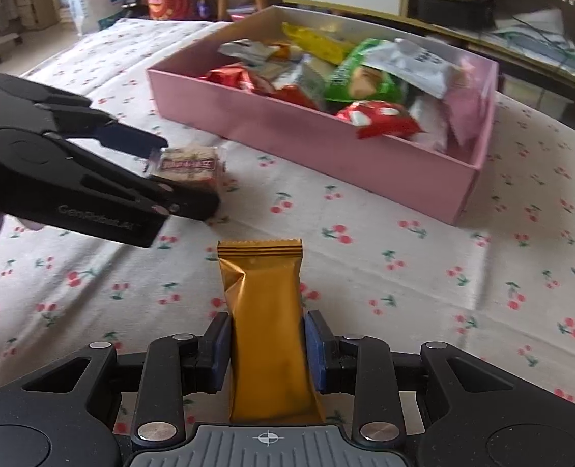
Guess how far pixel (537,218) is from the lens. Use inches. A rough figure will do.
Roughly 9 in.
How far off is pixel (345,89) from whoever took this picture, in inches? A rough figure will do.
Roughly 10 in.
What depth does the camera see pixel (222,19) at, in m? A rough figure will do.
Roughly 1.23 m.
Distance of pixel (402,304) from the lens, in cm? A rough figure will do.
Roughly 18 cm.
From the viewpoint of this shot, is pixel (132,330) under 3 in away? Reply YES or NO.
NO.
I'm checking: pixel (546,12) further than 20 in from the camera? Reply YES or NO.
YES.
